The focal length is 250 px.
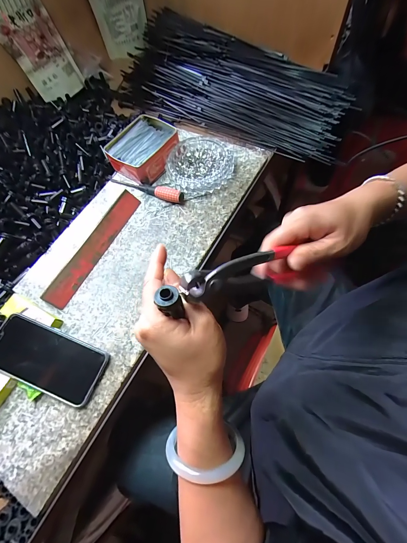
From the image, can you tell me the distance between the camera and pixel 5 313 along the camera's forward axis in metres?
0.388

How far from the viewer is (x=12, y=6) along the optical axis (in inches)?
20.32

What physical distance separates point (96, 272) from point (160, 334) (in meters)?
0.281

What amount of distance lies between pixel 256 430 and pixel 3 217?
0.539 metres

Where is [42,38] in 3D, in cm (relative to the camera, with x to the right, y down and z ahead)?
(-36.5, -53.0, 56.7)

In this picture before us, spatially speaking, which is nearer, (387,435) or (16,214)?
(387,435)

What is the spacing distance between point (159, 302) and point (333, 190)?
1376 mm

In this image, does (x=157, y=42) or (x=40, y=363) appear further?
(x=157, y=42)

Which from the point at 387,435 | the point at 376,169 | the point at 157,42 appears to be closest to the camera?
the point at 387,435

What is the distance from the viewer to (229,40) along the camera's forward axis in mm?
625

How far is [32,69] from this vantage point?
57.5 centimetres

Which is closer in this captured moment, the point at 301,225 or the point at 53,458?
the point at 301,225

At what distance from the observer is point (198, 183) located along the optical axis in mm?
446

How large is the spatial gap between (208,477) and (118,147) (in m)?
0.527

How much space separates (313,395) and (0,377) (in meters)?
0.405

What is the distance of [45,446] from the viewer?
0.321m

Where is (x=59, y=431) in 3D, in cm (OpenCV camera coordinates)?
(-18.8, 20.9, 32.6)

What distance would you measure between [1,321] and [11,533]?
0.257 m

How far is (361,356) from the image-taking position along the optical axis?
10.44 inches

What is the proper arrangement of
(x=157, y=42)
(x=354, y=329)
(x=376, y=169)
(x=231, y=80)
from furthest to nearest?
(x=376, y=169)
(x=157, y=42)
(x=231, y=80)
(x=354, y=329)

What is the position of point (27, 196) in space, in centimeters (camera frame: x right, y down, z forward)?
(-34.4, -14.7, 48.8)

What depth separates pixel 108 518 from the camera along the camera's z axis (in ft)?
1.967

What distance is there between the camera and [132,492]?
1.333ft
